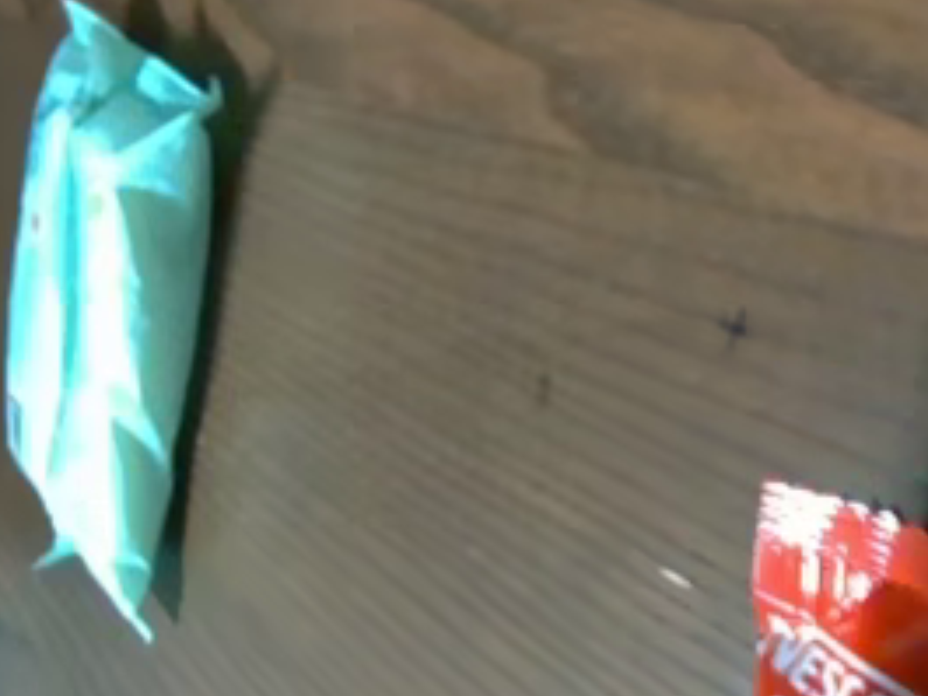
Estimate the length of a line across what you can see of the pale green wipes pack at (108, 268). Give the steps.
Real size ~ 11.9 cm
Edges: (68, 553), (140, 51)
Size in pixels = sqrt((140 - 68)**2 + (553 - 51)**2) = 507 px
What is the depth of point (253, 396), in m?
0.244
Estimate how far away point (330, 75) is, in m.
0.218
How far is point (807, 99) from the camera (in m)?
0.140
